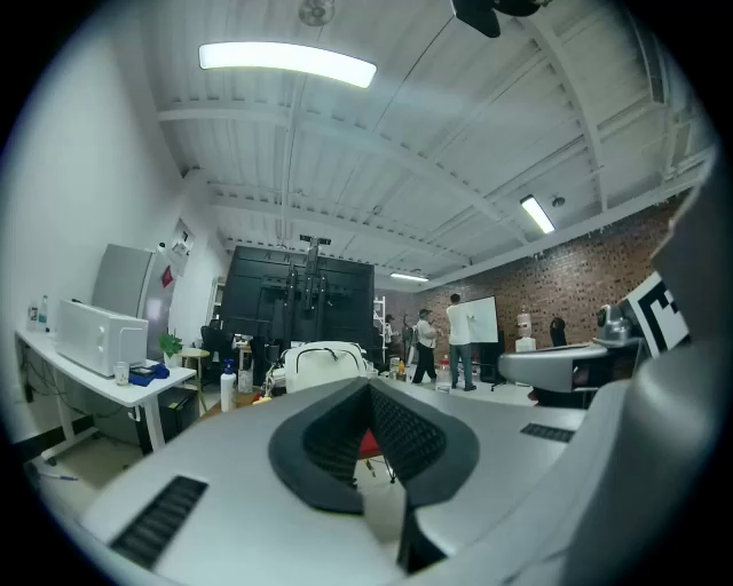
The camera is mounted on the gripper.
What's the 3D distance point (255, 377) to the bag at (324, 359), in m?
1.813 meters or so.
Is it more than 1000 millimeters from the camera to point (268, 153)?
Yes.
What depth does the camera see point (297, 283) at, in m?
About 1.259 meters.
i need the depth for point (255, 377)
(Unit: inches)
69.7 inches from the camera.
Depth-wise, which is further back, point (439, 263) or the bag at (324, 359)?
Point (439, 263) is farther.
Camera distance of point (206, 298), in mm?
Its depth is about 2627 millimeters.
